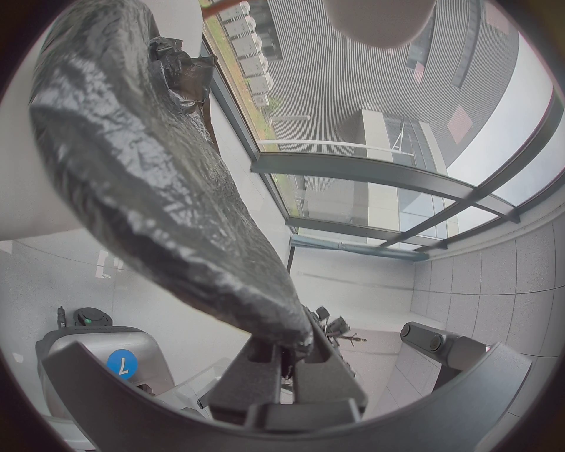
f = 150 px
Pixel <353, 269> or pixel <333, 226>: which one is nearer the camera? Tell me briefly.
Looking at pixel <353, 269> and pixel <333, 226>, what sits nearer the lens is pixel <333, 226>.

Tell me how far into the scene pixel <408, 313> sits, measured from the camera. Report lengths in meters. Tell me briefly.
Along the camera's viewing axis, pixel <408, 313> is 2.33 m out.

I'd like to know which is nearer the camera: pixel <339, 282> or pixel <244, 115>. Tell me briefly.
Pixel <339, 282> and pixel <244, 115> differ in depth, and the closer of them is pixel <244, 115>.

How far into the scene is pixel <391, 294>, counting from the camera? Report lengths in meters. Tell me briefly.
Pixel <391, 294> is at a depth of 2.56 m.

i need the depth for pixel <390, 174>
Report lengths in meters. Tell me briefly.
Relative to the camera, pixel <390, 174> sits at a depth of 0.86 m.

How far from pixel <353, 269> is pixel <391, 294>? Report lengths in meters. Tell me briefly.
Measured point to point, pixel <391, 294> and pixel <353, 269> are 0.99 m apart.

